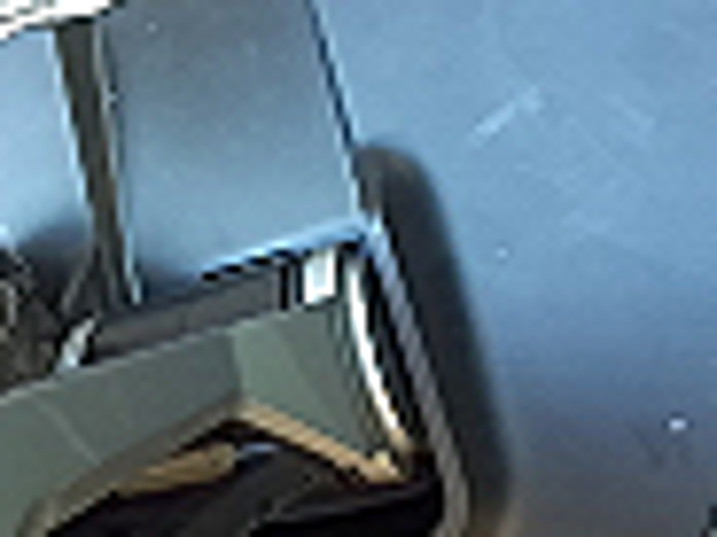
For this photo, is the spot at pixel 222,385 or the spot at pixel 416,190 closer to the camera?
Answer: the spot at pixel 222,385
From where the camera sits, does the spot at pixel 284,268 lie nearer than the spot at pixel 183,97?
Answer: yes
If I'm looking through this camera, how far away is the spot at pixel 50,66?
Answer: 19.7 inches
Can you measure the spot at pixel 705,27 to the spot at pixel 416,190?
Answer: 6.4 inches
